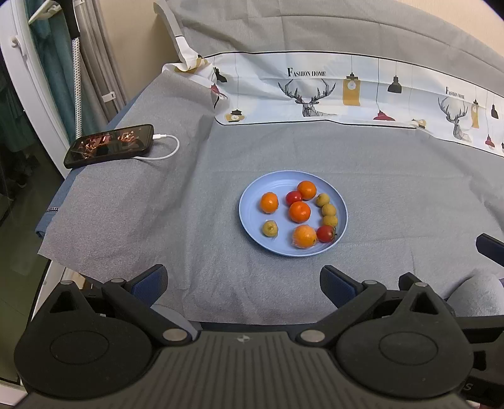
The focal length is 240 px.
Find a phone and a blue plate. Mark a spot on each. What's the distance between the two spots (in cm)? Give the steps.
Phone: pixel (109, 146), depth ≈ 31.9 cm
Blue plate: pixel (249, 217), depth ≈ 41.4 cm
Offset in the image plane ≈ 25.1 cm
Depth offset = 41.4 − 31.9 = 9.5 cm
Straight-line distance = √(offset in the image plane² + depth offset²) = √(25.1² + 9.5²) = 26.8 cm
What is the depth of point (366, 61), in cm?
56.0
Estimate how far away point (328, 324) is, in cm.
6.3
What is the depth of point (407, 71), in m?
0.54
